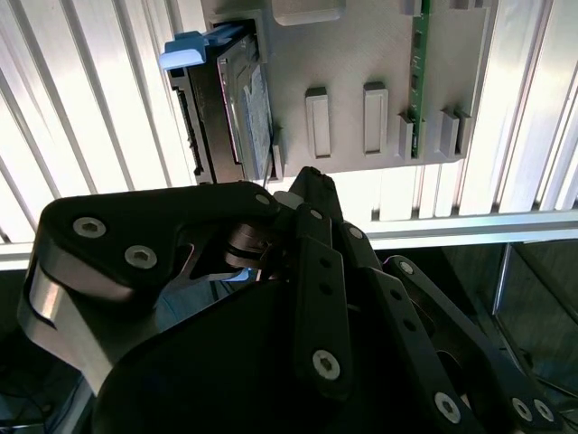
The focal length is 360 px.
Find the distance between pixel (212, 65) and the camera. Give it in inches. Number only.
5.6
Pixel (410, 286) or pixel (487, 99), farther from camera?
pixel (487, 99)
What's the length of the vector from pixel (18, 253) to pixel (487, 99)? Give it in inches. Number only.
19.6
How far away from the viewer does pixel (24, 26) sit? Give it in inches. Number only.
10.8
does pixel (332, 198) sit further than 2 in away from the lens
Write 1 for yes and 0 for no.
1
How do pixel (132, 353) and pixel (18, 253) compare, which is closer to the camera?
pixel (132, 353)
